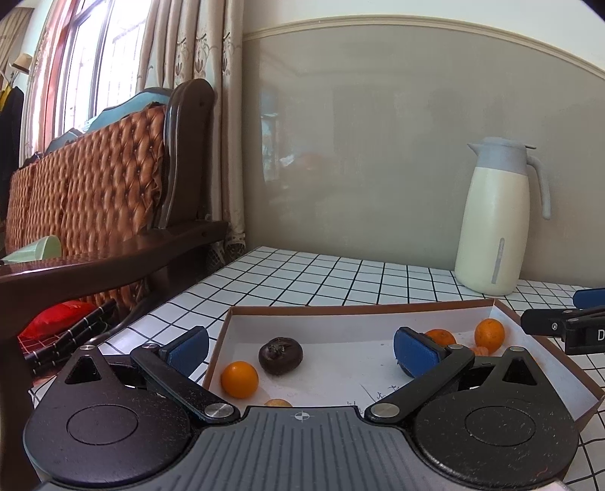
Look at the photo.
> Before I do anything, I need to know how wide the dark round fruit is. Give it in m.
0.042 m
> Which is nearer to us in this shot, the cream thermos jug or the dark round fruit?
the dark round fruit
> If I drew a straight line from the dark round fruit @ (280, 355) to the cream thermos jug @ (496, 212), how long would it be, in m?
0.397 m
